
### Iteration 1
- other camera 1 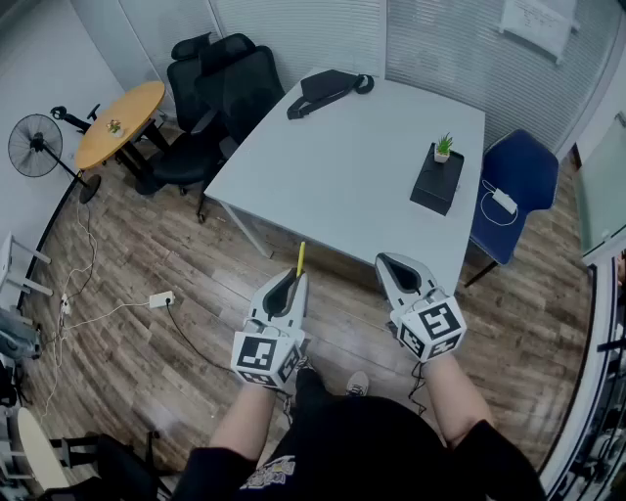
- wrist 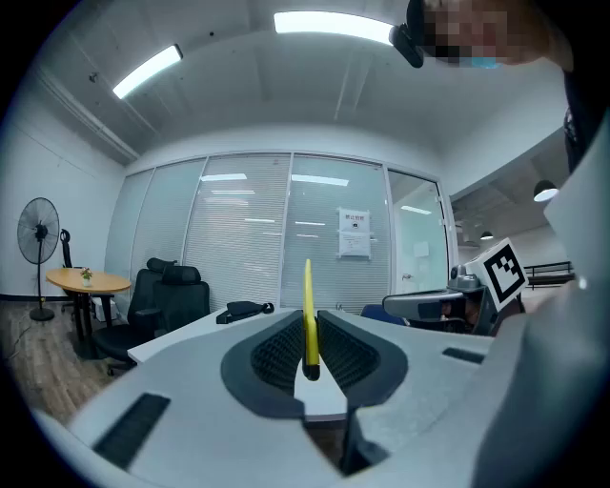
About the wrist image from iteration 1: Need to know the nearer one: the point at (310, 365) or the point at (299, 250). point at (310, 365)
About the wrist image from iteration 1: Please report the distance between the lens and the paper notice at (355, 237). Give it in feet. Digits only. 4.3

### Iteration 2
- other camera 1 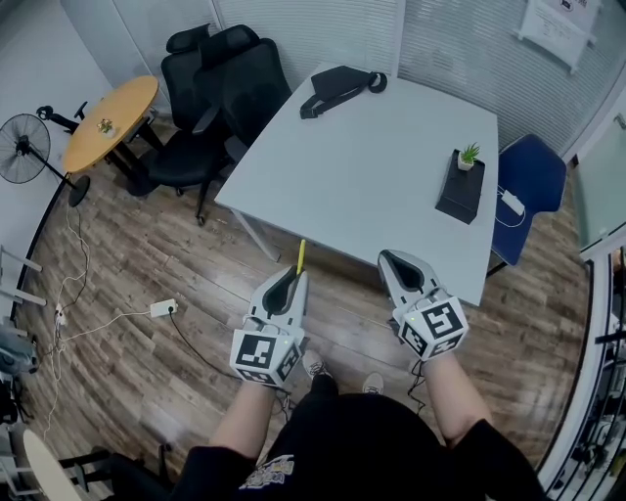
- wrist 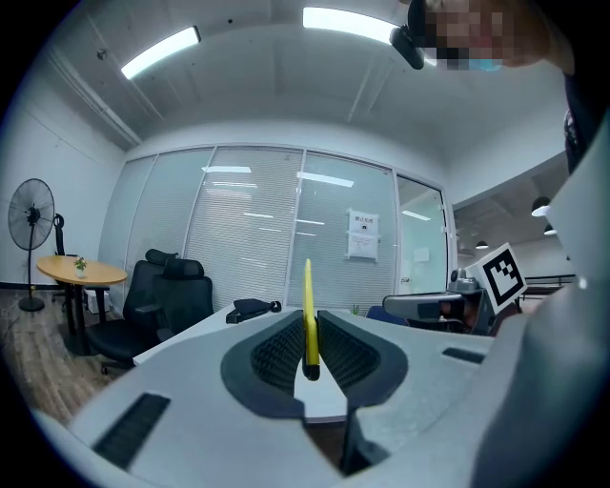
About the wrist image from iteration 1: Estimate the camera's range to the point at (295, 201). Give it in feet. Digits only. 4.4
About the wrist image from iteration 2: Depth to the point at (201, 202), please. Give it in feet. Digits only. 4.0
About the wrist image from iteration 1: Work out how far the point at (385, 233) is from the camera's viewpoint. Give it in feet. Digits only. 4.4
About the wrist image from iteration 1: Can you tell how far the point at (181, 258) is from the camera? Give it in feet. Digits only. 3.9
